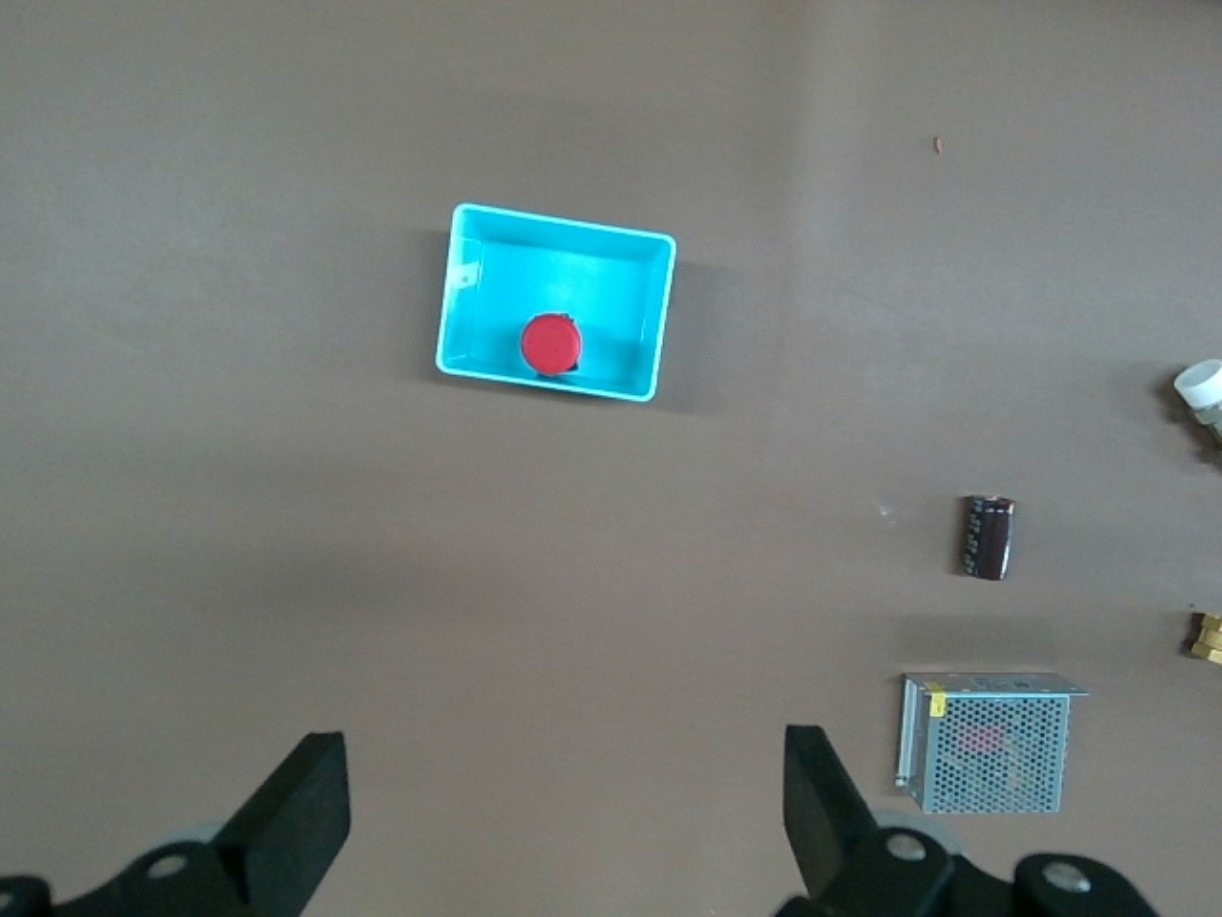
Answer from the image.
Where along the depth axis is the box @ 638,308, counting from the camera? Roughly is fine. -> roughly 54cm
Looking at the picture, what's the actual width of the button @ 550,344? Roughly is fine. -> roughly 4cm
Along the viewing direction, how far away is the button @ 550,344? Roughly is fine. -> roughly 47cm
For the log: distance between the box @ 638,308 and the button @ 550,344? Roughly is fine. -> roughly 10cm
